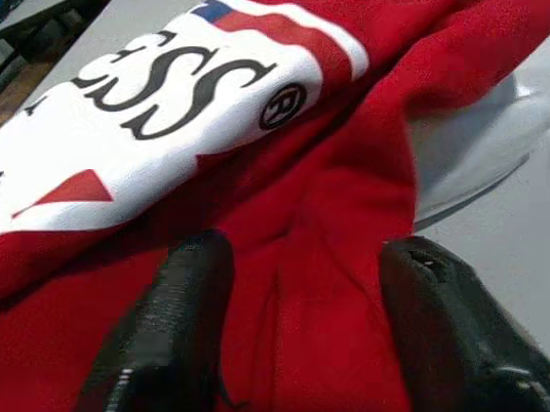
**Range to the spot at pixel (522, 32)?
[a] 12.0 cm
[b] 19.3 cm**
[a]

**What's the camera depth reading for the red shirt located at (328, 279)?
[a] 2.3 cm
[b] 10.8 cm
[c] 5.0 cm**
[b]

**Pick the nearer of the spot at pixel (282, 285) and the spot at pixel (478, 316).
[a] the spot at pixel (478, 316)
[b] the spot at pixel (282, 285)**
[a]

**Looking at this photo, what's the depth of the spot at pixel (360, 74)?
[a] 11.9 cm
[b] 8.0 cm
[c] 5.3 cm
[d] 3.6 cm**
[a]

